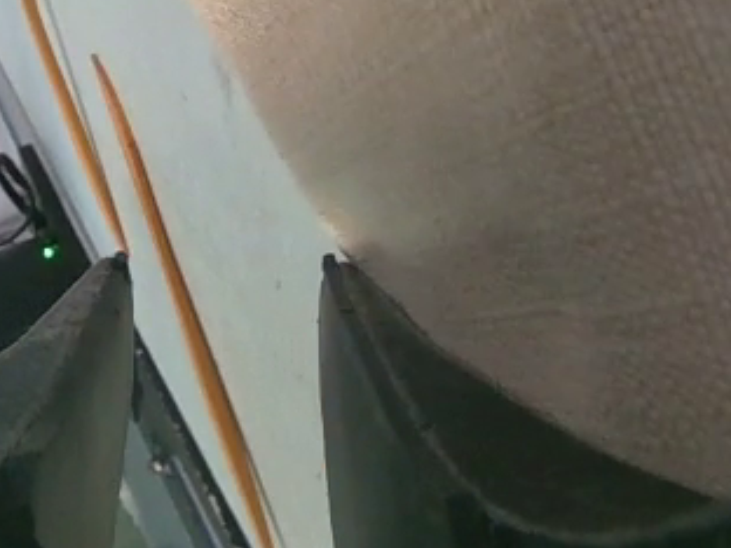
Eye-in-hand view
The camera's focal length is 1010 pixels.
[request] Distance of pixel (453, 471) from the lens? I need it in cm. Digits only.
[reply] 7.7
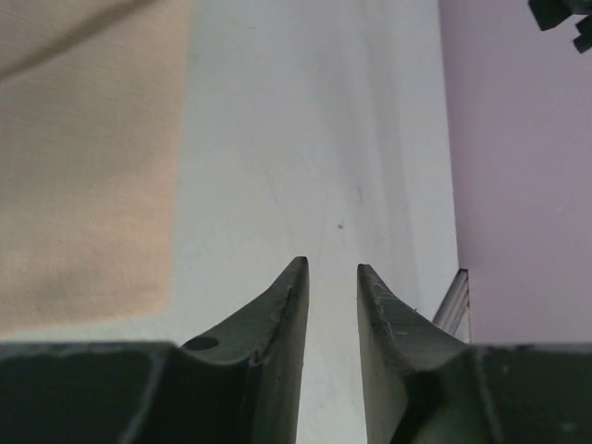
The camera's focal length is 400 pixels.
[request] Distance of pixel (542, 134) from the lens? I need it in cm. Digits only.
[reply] 58.7
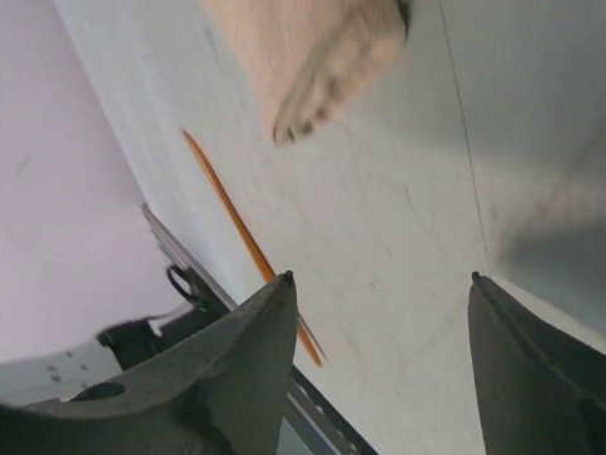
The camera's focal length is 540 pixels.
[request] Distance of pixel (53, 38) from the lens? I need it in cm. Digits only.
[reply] 75.7
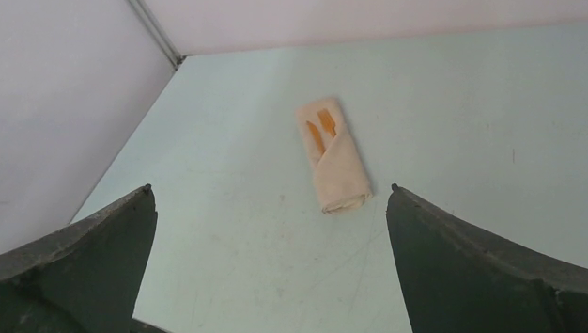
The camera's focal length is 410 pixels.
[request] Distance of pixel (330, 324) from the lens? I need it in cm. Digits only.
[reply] 56.9
